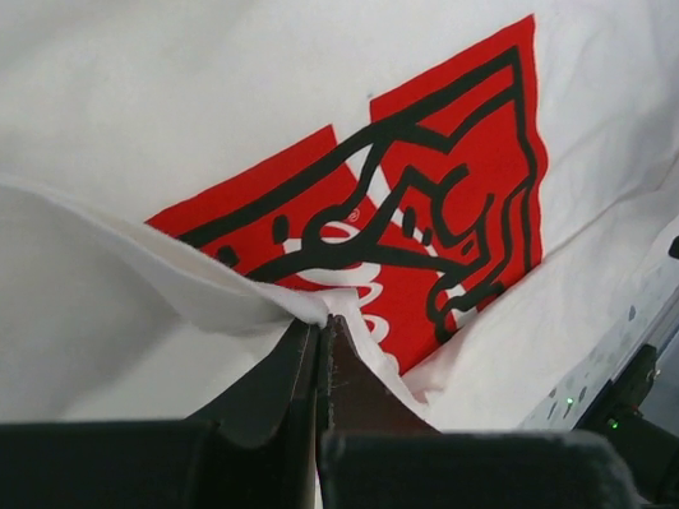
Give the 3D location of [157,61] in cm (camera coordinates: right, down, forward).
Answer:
(-4.8, -5.1, 13.0)

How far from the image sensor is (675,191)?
363 millimetres

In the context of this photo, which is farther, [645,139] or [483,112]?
[645,139]

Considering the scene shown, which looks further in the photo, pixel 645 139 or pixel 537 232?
pixel 645 139

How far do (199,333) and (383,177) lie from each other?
0.090 metres

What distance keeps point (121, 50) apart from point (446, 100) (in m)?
0.126

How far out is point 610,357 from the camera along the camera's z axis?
45.0 cm

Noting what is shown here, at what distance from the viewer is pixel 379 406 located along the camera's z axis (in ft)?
0.263

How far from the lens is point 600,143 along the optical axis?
301mm

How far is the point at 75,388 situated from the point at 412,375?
0.153 meters

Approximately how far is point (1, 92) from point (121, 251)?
4.7 cm

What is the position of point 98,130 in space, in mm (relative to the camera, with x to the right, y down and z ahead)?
(-62, -32, 127)

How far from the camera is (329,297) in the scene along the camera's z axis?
191mm

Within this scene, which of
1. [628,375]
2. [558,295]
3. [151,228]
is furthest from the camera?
[628,375]

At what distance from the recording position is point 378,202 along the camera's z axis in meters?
0.198

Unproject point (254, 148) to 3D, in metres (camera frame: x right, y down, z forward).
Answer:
(-0.027, -0.033, 0.156)

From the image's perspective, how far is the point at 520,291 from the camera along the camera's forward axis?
0.285m

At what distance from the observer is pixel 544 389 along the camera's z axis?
0.347m

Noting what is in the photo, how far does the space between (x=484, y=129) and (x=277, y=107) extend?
111mm

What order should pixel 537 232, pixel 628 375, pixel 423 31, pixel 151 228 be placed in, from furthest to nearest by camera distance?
1. pixel 628 375
2. pixel 537 232
3. pixel 423 31
4. pixel 151 228

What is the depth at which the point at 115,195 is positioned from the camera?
0.135 m

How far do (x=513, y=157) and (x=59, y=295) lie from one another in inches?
8.11

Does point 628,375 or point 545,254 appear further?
point 628,375
